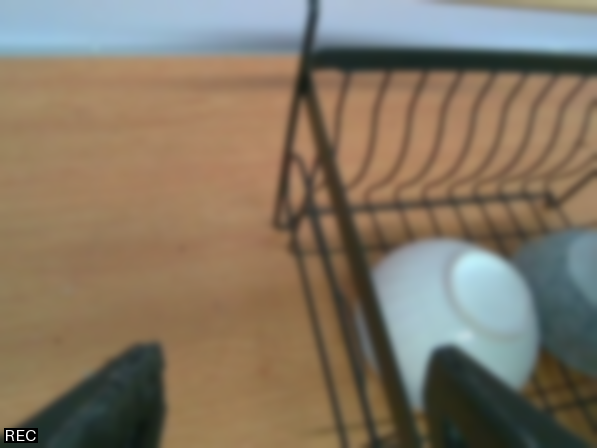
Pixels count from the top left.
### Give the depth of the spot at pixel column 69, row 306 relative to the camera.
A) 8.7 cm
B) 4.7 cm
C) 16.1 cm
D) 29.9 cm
D

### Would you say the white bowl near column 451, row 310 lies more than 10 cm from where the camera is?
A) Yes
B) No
A

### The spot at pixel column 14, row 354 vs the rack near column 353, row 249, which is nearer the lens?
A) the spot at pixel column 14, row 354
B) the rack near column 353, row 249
B

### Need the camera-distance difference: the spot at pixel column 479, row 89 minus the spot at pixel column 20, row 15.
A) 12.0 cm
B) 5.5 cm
A

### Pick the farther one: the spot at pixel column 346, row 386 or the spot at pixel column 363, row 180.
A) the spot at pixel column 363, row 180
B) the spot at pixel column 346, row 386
A

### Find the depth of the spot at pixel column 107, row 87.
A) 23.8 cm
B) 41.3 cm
B

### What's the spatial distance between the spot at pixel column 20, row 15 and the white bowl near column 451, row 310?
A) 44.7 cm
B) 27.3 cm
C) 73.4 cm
A

